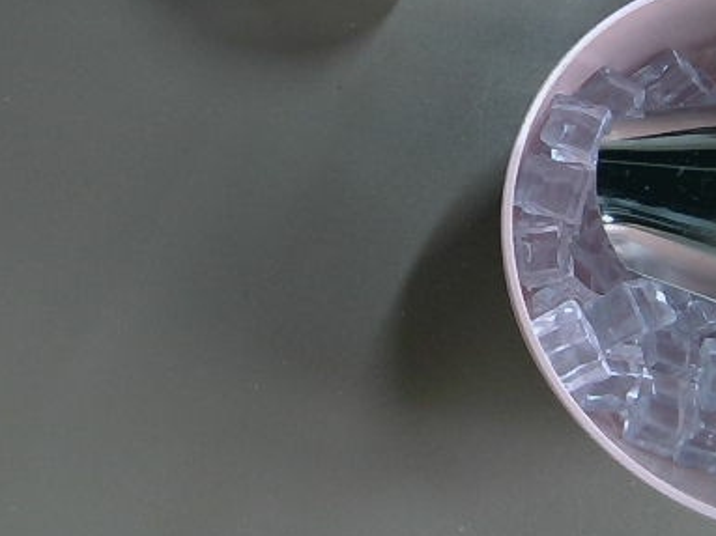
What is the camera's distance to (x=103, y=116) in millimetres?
397

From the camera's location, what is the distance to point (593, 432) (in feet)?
0.953

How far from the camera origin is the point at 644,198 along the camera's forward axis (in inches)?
12.44

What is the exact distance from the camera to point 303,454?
37.9 cm

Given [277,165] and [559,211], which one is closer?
[559,211]

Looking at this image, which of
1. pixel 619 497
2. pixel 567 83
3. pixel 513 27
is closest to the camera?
pixel 567 83

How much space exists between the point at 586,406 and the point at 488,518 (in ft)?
0.268

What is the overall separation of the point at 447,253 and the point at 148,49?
0.559 ft

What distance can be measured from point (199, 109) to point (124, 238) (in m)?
0.069

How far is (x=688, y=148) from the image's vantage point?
0.316 meters

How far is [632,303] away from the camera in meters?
0.333

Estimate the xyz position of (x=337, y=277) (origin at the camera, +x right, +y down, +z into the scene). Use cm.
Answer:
(-0.9, 0.4, 39.0)

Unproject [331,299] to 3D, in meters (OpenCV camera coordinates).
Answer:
(-0.012, 0.014, 0.388)

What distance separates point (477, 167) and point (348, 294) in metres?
0.084

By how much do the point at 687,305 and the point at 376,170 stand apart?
0.477ft

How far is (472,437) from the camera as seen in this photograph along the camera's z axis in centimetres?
38.2

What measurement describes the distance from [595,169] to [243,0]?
19.0cm

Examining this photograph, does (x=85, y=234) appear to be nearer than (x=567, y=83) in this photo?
No

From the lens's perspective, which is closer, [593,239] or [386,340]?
[593,239]

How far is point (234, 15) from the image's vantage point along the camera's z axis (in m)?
0.405

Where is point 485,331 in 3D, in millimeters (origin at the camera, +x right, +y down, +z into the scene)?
(56, 28, 388)

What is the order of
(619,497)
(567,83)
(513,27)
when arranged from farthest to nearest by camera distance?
(513,27)
(619,497)
(567,83)

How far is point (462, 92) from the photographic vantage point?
0.403 meters
